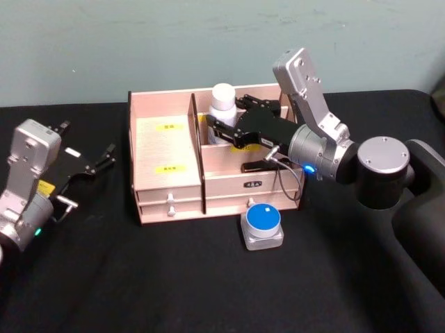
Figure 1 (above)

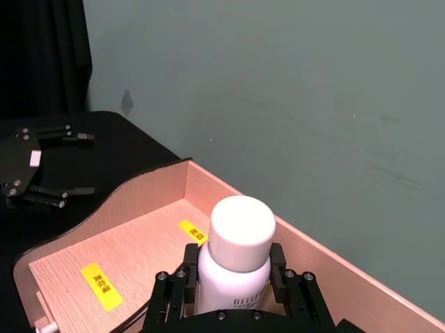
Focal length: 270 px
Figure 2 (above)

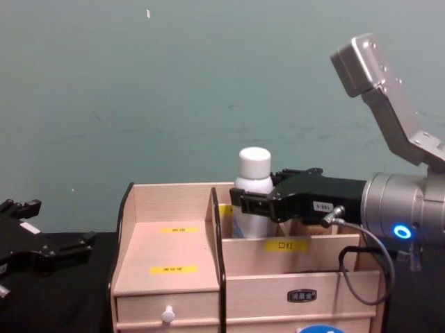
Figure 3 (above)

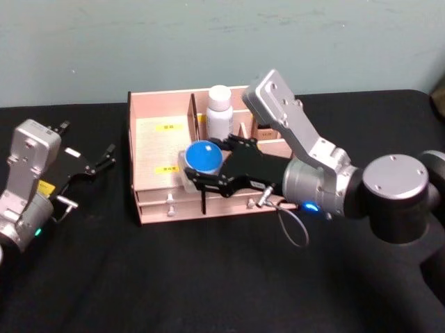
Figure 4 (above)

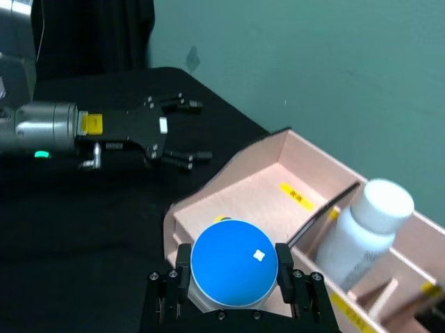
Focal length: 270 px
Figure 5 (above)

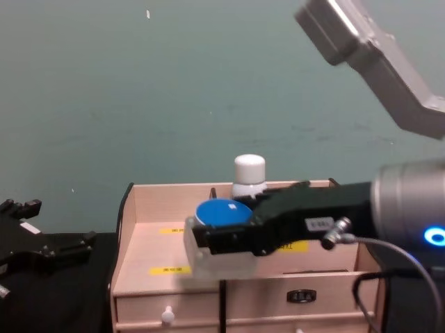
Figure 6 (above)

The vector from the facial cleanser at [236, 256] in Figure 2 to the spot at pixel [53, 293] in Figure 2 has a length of 17.0 centimetres.
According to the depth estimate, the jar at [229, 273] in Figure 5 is 14.7 centimetres from the camera.
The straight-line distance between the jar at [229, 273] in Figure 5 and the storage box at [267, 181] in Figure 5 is 21.7 centimetres.
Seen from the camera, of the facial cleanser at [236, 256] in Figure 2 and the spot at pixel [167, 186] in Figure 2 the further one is the spot at pixel [167, 186] in Figure 2.
